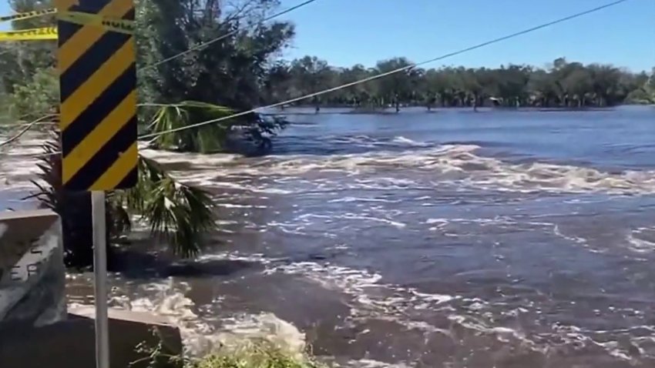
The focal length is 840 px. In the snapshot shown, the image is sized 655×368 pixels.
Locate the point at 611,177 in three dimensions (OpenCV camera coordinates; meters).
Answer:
(6.92, -0.16, 20.48)

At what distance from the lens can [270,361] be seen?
3.92 m

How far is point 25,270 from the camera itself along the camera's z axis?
4016mm

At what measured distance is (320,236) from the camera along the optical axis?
13.0 m

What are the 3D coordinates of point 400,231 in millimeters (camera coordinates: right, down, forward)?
(1151, 749, 13297)

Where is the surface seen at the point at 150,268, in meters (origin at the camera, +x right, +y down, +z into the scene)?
(-2.20, 1.05, 10.47)

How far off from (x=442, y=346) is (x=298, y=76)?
121 feet

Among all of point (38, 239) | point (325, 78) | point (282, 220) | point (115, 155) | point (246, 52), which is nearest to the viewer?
point (115, 155)

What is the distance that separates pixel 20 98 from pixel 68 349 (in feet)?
24.8

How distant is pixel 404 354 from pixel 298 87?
3889 centimetres

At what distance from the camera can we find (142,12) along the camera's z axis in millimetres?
32375

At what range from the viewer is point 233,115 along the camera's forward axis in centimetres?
895

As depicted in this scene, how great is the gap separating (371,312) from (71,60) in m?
6.09

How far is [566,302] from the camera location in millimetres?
8906

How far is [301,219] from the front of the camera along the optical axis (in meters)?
14.8

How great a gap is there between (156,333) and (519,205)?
12788mm

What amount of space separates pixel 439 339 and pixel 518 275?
295cm

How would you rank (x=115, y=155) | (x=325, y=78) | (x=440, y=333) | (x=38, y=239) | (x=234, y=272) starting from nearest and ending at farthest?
(x=115, y=155), (x=38, y=239), (x=440, y=333), (x=234, y=272), (x=325, y=78)

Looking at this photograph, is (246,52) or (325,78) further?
(325,78)

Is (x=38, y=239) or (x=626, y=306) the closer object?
(x=38, y=239)

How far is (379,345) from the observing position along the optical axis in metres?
7.38

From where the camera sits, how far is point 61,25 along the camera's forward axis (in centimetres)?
267

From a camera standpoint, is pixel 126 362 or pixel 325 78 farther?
pixel 325 78
